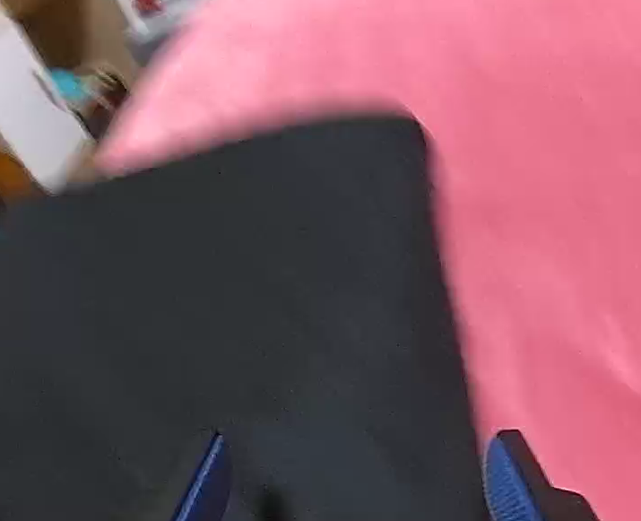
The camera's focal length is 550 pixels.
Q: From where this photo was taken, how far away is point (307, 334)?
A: 20.8 cm.
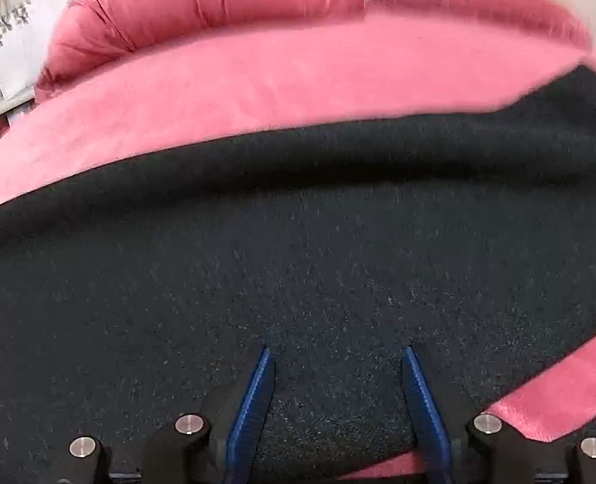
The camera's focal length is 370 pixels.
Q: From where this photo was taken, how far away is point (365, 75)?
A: 35.8 cm.
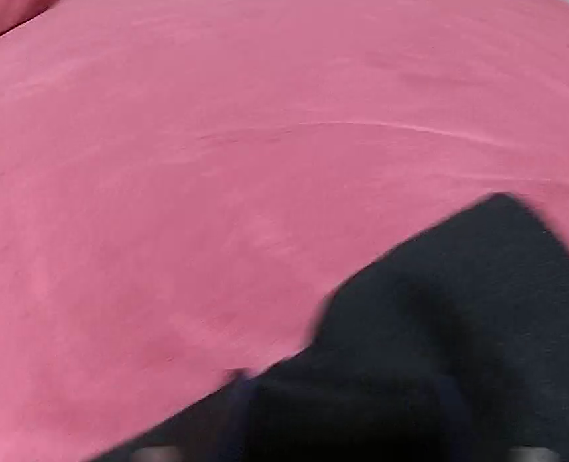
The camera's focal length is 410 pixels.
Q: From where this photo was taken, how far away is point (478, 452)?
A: 6.9 cm.
